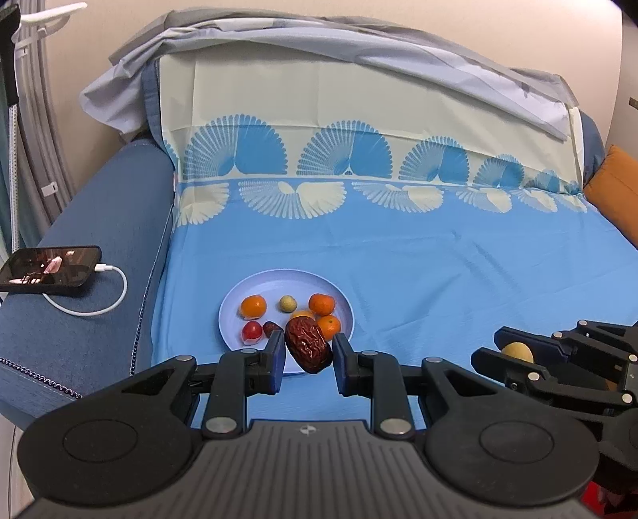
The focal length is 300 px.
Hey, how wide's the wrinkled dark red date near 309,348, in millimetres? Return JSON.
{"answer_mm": 18}

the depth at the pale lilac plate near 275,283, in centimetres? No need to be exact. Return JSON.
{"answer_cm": 49}

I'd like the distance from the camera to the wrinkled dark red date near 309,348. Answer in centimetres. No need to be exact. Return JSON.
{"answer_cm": 14}

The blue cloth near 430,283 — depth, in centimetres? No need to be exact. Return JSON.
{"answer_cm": 53}

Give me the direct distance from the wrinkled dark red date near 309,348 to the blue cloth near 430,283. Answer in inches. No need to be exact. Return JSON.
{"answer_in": 18}

